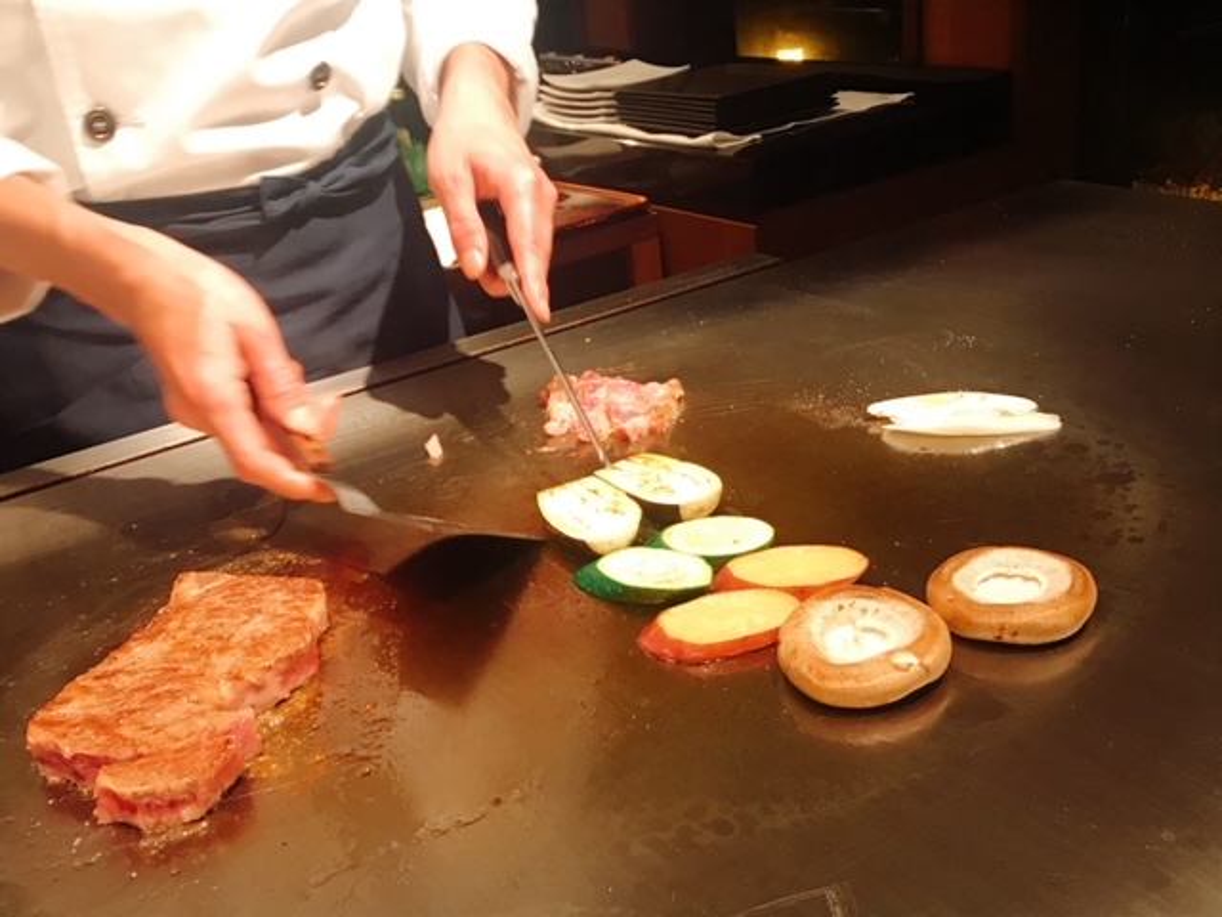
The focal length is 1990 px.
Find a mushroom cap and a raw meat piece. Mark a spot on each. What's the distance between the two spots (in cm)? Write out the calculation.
Mushroom cap: at (1012, 595), depth ≈ 103.0 cm
Raw meat piece: at (184, 696), depth ≈ 104.0 cm
Offset across the image ≈ 43.4 cm
Depth offset = 104.0 − 103.0 = 1.0 cm
Total distance = √(offset across the image² + depth offset²) = √(43.4² + 1.0²) = 43.4 cm
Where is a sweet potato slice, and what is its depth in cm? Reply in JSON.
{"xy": [793, 570], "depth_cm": 108.8}
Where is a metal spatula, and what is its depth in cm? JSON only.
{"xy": [371, 507], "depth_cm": 113.7}
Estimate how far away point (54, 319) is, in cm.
135.7
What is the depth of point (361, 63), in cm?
140.4
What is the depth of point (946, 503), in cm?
114.9
